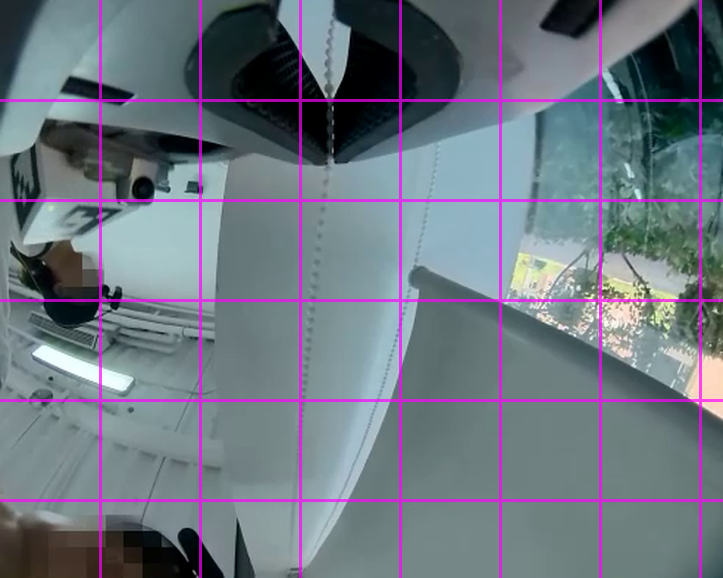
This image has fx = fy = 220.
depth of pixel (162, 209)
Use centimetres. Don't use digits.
One hundred eighty-one centimetres.
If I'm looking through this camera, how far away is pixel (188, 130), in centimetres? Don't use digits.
Five centimetres.
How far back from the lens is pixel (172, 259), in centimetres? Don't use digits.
Two hundred two centimetres.
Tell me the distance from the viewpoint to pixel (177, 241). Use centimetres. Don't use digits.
One hundred ninety-eight centimetres.
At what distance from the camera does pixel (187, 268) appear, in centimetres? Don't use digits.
Two hundred eleven centimetres.
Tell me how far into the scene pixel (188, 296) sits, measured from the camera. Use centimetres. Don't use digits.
Two hundred twenty-one centimetres.
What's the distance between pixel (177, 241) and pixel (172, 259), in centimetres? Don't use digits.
Twenty-two centimetres.
